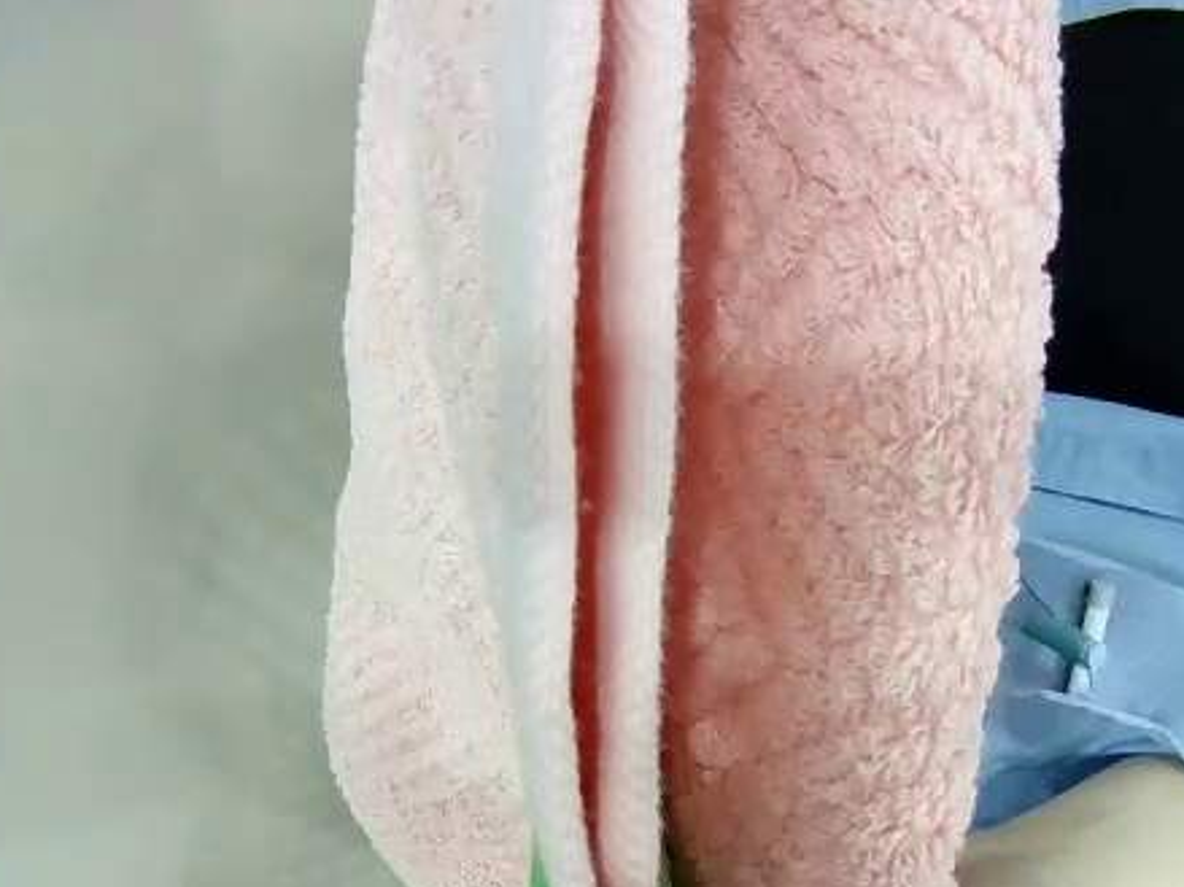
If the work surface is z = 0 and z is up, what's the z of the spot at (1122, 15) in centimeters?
14.7

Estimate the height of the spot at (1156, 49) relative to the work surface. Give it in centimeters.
16.5

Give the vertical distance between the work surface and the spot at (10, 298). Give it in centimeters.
0.0

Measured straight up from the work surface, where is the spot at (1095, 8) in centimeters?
13.0

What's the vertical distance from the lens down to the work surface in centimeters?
47.1

